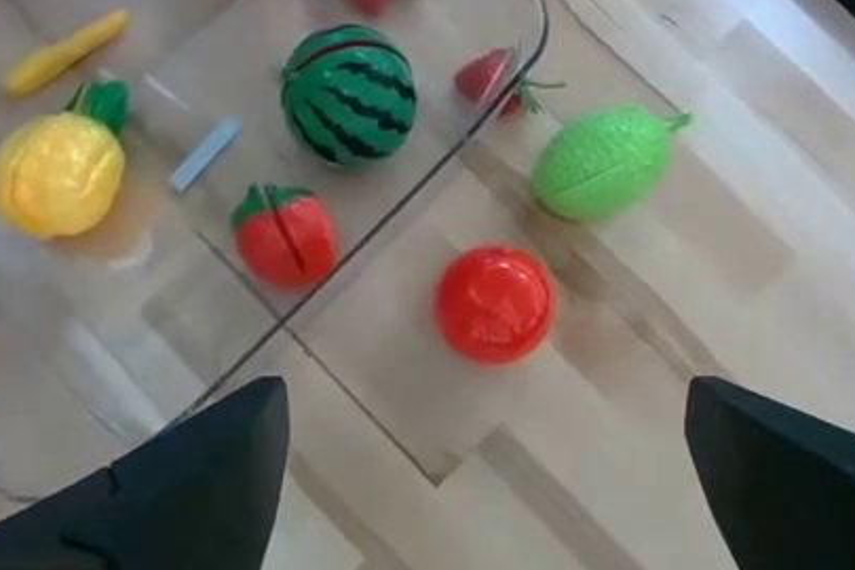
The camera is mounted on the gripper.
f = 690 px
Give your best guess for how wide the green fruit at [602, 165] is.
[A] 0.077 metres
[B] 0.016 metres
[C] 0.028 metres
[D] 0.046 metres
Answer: D
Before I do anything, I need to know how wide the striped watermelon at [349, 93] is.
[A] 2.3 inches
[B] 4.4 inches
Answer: A
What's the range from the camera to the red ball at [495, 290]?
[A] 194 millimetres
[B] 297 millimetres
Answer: B
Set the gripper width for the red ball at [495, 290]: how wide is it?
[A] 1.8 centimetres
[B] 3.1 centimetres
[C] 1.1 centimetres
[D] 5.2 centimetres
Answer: D
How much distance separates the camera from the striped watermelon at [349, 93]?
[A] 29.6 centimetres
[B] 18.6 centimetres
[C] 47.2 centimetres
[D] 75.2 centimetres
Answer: A
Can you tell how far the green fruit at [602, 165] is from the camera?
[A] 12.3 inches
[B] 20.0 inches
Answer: A
